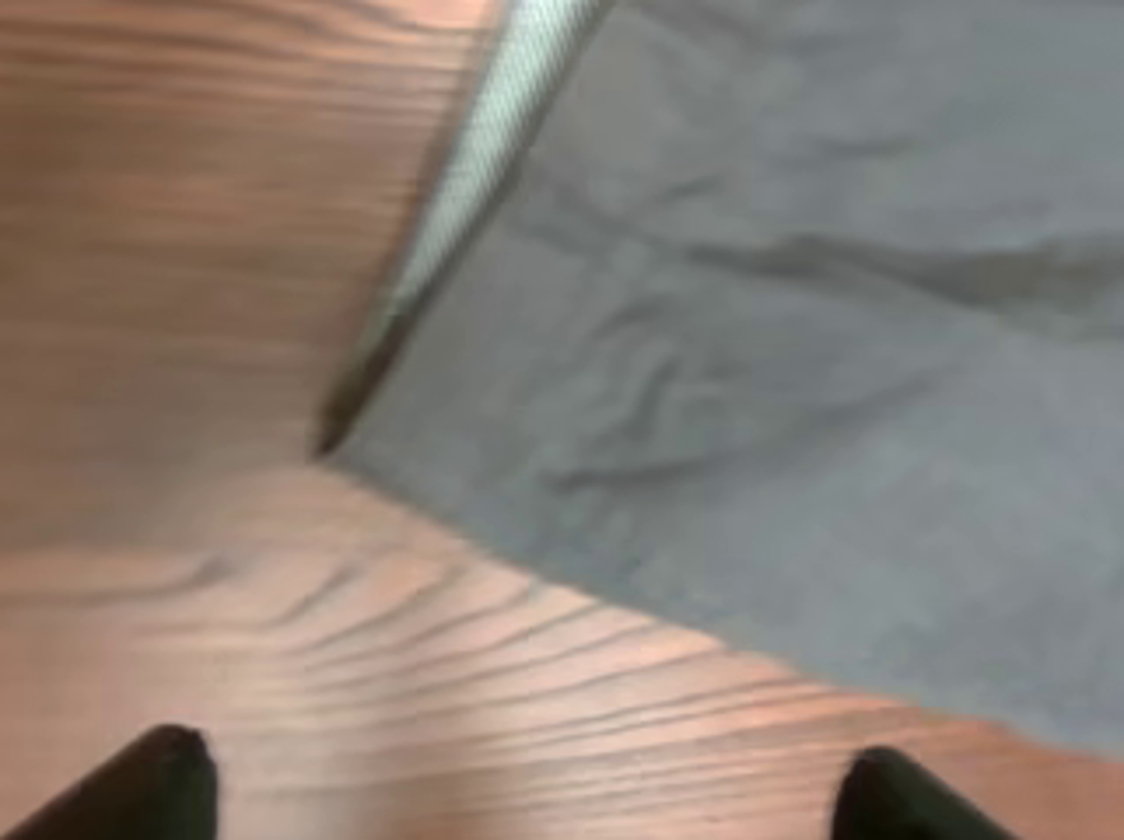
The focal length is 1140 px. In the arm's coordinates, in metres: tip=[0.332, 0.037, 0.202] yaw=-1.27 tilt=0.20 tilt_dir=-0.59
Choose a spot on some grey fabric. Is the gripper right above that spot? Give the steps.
Grey fabric: at (1031, 344)
Going straight down, the gripper lands at: (398, 248)
Error right in the picture ≈ 0.184 m
Error up in the picture ≈ -0.032 m
Picture right, in the arm's axes = (cos(yaw), sin(yaw)) = (cos(-1.27), sin(-1.27)) = (0.296, -0.955)
Picture up, in the arm's axes = (-sin(yaw), cos(yaw)) = (0.955, 0.296)
Move = error right * picture right + error up * picture up = 0.184 * (0.296, -0.955) + (-0.032) * (0.955, 0.296) = (0.024, -0.185) m
Target = tip + move = (0.332, 0.037) + (0.024, -0.185) = (0.356, -0.148) m
Length of the move = sqrt(0.024^2 + (-0.185)^2) = 0.187 m
Lined up (within 0.02 m)? 0.187 >= 0.02, so no
